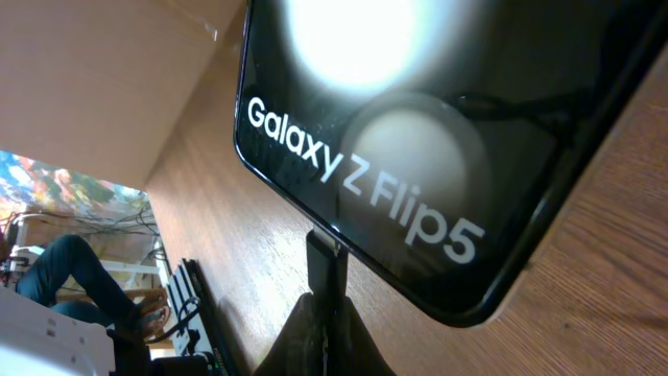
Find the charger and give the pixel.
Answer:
(326, 256)

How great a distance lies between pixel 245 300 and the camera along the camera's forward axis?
43.4 centimetres

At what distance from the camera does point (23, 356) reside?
0.23m

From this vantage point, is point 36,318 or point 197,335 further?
point 197,335

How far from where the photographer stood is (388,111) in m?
0.07

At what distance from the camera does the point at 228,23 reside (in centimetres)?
73.1

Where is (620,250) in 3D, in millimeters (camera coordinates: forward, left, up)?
(211, -182, -40)

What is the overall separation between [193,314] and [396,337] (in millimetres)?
291

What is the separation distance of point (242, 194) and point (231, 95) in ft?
0.74

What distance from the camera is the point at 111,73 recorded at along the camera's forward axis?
26.21 inches

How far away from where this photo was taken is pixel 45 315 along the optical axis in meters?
0.26

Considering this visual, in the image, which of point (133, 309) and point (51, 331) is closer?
point (51, 331)

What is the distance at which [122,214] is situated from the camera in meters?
2.23

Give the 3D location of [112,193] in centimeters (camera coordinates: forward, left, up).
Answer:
(214.9, 139.8, -4.4)

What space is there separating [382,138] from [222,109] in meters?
0.62

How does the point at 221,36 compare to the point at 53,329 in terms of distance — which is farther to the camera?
the point at 221,36

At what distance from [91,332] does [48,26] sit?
1.894 feet

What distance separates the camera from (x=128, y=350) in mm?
320
